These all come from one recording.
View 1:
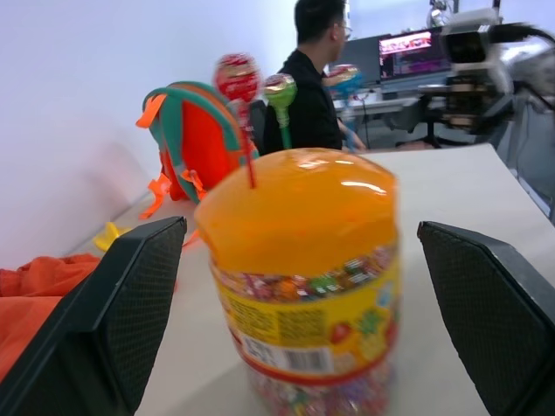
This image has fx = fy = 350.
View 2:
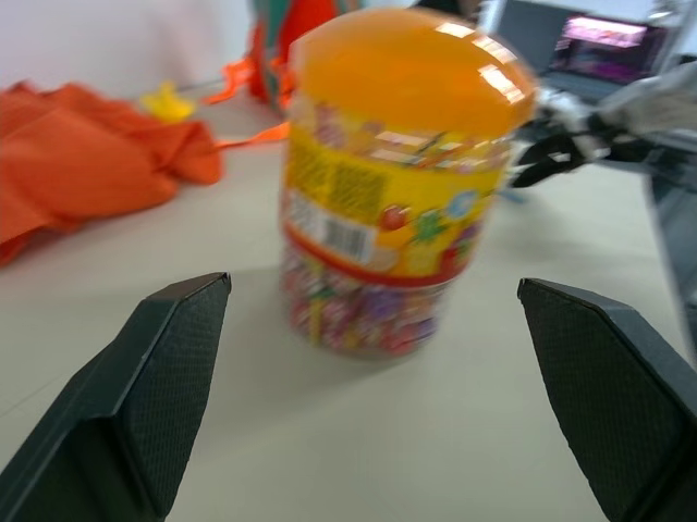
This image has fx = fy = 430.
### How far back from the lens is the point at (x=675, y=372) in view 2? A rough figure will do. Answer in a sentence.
It's roughly 61mm from the lens.

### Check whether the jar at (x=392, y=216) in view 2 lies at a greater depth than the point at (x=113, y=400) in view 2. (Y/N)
Y

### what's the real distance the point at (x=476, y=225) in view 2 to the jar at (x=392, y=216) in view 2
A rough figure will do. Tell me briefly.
Close to 54mm.

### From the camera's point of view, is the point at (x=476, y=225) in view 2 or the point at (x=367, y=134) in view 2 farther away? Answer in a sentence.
The point at (x=476, y=225) in view 2, it's more distant.

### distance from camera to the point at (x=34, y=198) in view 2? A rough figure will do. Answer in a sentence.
It's about 343mm away.

